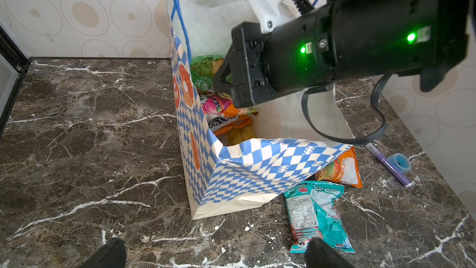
The bag at x=236, y=176 lies to the gripper's right.
